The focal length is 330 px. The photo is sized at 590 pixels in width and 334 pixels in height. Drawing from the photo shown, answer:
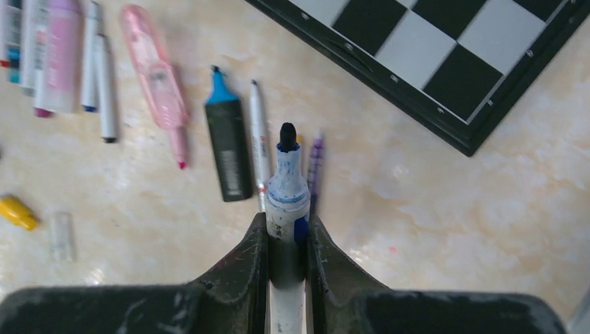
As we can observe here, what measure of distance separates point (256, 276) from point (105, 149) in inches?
9.72

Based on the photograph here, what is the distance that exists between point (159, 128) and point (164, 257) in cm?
10.7

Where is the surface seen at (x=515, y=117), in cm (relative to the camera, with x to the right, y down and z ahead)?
(14.8, -3.3, 21.9)

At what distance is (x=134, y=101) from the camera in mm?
266

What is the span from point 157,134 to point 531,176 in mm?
276

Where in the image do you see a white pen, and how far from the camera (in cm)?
[288, 196], 10.6 cm

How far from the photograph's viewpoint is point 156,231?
0.895ft

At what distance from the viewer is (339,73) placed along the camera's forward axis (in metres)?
0.237

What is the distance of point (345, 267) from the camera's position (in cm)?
8.6

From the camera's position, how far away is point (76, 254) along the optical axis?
289mm

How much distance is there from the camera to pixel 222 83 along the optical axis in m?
0.241

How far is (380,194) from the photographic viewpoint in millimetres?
238

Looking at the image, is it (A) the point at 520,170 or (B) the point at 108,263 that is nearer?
(A) the point at 520,170

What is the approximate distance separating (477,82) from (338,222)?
0.427 feet

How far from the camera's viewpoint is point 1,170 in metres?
0.295

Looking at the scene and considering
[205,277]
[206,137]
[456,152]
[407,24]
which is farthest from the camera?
[206,137]

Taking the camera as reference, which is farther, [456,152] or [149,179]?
[149,179]

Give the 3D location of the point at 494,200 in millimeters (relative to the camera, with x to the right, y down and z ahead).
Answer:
(138, 23, 225)
